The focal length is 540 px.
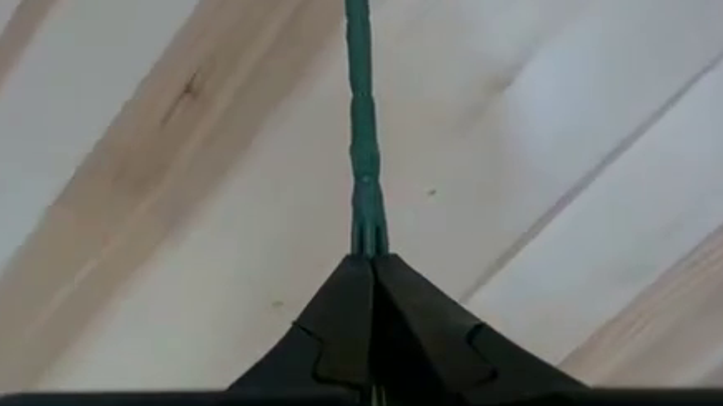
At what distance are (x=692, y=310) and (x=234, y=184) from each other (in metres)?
0.17

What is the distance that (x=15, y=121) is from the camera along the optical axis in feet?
0.56

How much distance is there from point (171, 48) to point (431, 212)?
101 mm

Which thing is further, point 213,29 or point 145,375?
point 145,375

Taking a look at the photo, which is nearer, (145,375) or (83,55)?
(83,55)

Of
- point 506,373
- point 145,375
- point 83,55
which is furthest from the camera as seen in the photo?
point 145,375

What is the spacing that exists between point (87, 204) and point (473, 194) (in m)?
0.13

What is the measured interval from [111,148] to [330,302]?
126 millimetres

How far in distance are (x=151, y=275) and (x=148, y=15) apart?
8.9 centimetres

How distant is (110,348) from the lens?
0.638ft

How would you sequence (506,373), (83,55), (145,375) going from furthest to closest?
(145,375), (83,55), (506,373)

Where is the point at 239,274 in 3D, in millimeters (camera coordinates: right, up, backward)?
(-43, -25, -188)

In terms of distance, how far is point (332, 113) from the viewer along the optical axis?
174mm

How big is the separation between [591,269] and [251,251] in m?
0.12

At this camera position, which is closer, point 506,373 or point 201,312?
point 506,373

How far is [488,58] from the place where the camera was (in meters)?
0.17

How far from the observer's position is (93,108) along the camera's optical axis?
0.556ft

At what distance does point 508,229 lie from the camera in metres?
0.19

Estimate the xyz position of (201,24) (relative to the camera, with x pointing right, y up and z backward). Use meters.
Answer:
(-0.051, 0.056, -0.164)

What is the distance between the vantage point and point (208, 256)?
186 millimetres

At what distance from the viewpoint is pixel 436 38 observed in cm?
16.9

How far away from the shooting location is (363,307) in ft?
0.26

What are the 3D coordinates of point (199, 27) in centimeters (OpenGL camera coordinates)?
(-5.1, 5.6, -16.4)
